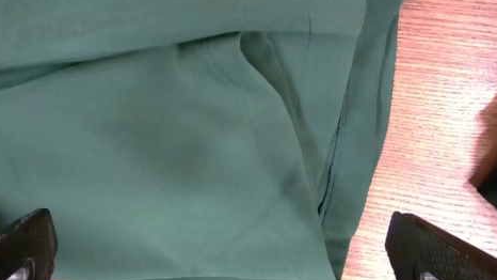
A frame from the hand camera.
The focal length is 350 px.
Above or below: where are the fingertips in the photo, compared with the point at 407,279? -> The fingertips appear above the point at 407,279 in the photo.
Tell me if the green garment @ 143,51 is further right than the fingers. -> No.
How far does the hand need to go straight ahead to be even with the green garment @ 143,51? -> About 108 mm, forward only.
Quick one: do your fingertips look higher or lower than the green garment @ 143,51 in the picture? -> The fingertips are lower in the picture.
